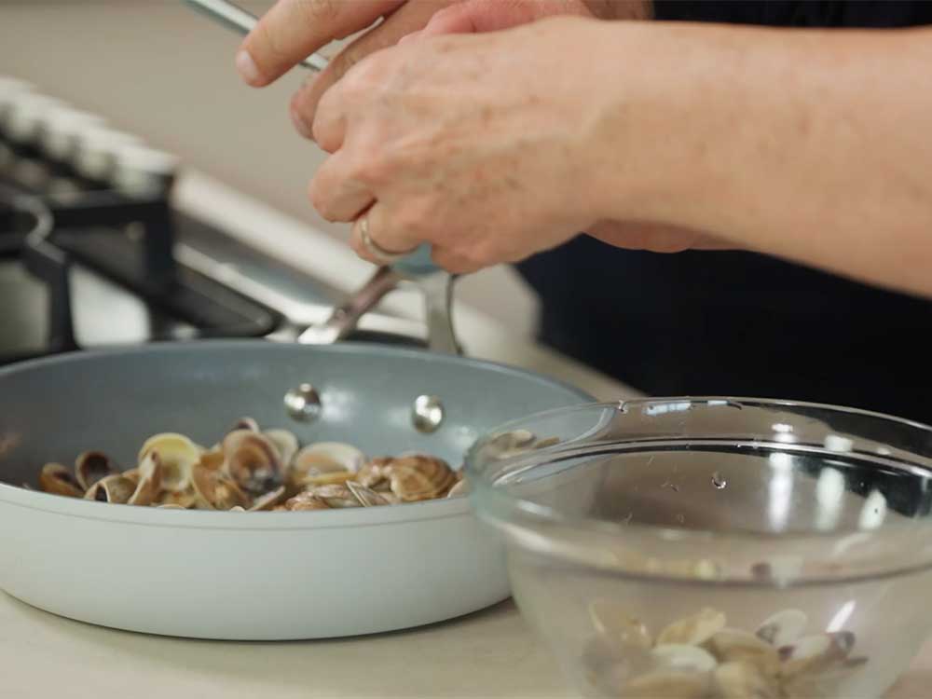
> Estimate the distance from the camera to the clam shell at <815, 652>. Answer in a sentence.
The clam shell at <815, 652> sits about 73.1 cm away.
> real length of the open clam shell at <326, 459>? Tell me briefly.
3.5 cm or so.
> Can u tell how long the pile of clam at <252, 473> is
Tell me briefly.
18.6 cm.
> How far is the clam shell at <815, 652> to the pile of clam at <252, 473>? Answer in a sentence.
The distance is about 32.8 cm.
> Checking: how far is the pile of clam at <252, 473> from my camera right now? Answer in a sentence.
Its depth is about 96.9 cm.
